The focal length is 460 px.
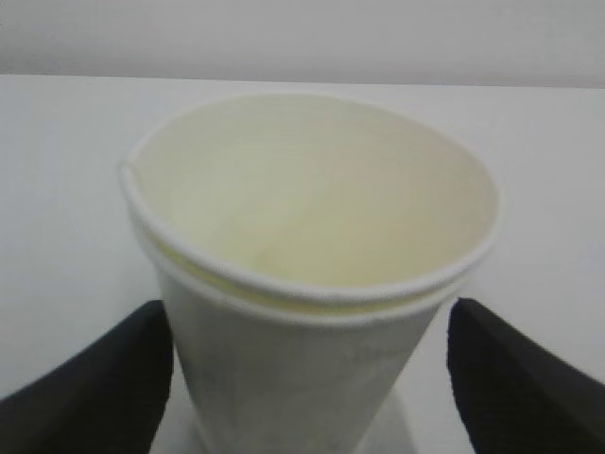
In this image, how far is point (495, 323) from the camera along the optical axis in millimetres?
97

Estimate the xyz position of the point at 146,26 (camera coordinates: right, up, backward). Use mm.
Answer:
(-108, 128, -324)

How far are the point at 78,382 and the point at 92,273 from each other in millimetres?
107

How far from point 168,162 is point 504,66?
0.394m

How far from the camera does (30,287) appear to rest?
0.167 metres

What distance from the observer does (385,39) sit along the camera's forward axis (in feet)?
1.210

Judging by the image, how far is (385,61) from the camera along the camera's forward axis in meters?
0.382

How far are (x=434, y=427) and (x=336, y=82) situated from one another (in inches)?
11.67

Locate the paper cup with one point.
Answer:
(312, 285)

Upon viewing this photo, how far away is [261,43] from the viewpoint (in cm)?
34.9

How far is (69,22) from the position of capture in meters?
0.313

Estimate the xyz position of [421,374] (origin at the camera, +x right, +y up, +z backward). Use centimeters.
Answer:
(4.0, -5.5, -15.9)

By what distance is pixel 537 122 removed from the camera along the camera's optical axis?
347 mm

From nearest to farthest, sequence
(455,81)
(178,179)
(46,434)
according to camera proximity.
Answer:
(46,434)
(178,179)
(455,81)

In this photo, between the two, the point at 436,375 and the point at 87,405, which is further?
the point at 436,375

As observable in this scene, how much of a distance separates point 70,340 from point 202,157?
90 millimetres

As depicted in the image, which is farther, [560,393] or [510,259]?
[510,259]

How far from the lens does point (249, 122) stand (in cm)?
10.9
